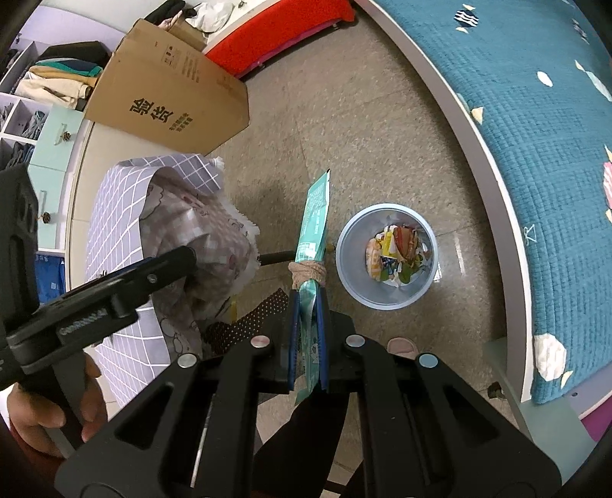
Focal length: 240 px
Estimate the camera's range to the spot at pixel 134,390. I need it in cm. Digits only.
24.0
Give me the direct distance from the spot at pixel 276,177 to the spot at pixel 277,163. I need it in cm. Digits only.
6.7
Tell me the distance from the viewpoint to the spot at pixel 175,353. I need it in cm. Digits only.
21.6
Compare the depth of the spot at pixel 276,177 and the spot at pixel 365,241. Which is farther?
spot at pixel 276,177
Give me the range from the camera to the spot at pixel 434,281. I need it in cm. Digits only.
68.2
